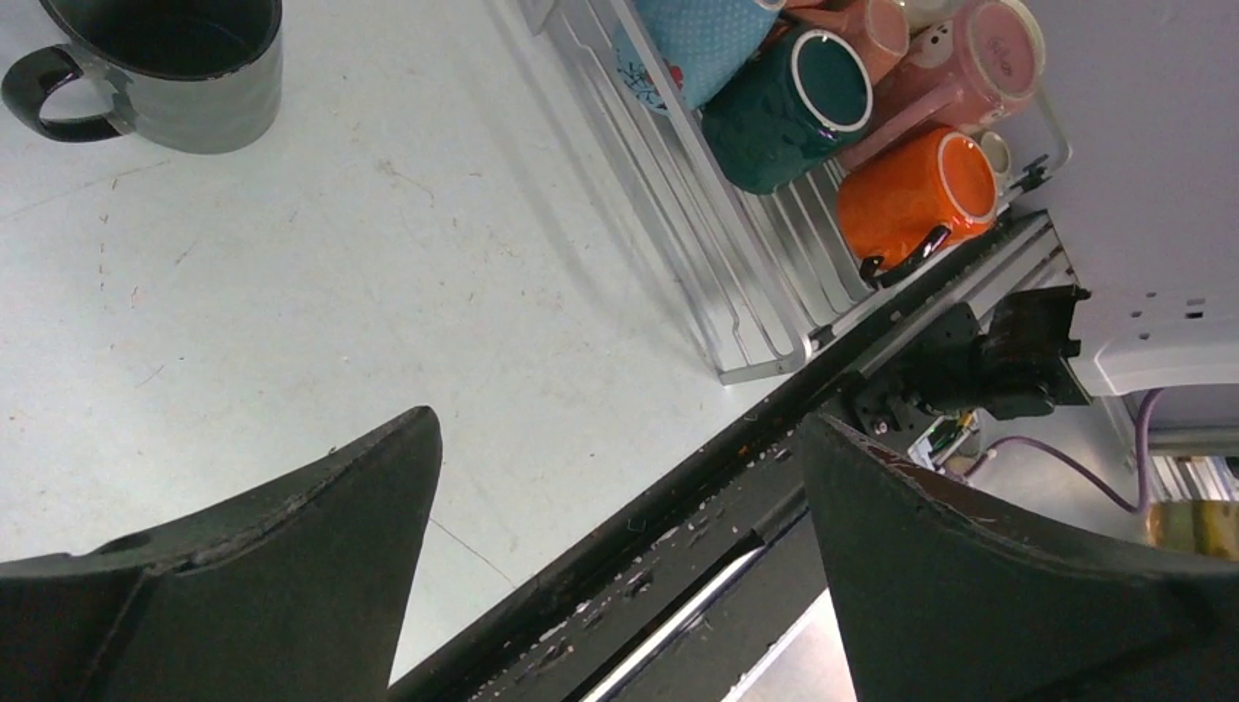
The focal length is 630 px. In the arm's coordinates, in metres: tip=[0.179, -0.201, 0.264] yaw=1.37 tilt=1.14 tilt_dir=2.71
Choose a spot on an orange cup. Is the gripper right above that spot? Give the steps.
Orange cup: at (918, 198)
Where the gripper would land: (427, 460)
Offset right in the image ≈ 0.307 m
Offset up in the image ≈ 0.184 m
Image right, in the arm's axes = (cos(yaw), sin(yaw)) = (cos(1.37), sin(1.37)) = (0.199, 0.980)
Image up, in the arm's axes = (-sin(yaw), cos(yaw)) = (-0.980, 0.199)
Move = offset right × image right + offset up × image up = 0.307 × (0.199, 0.980) + 0.184 × (-0.980, 0.199) = (-0.119, 0.337) m
New position = tip + move = (0.179, -0.201) + (-0.119, 0.337) = (0.060, 0.136) m
Length of the move = √((-0.119)² + 0.337²) = 0.357 m
Lined up (within 0.02 m)? 0.357 ≥ 0.02, so no
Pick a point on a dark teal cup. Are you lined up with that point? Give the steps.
Dark teal cup: at (785, 116)
Where the gripper would land: (427, 460)
Offset right in the image ≈ 0.183 m
Offset up in the image ≈ 0.210 m
Image right, in the arm's axes = (cos(yaw), sin(yaw)) = (cos(1.37), sin(1.37)) = (0.199, 0.980)
Image up, in the arm's axes = (-sin(yaw), cos(yaw)) = (-0.980, 0.199)
Move = offset right × image right + offset up × image up = 0.183 × (0.199, 0.980) + 0.210 × (-0.980, 0.199) = (-0.169, 0.221) m
New position = tip + move = (0.179, -0.201) + (-0.169, 0.221) = (0.010, 0.020) m
Length of the move = √((-0.169)² + 0.221²) = 0.278 m
Lined up (within 0.02 m)? 0.278 ≥ 0.02, so no
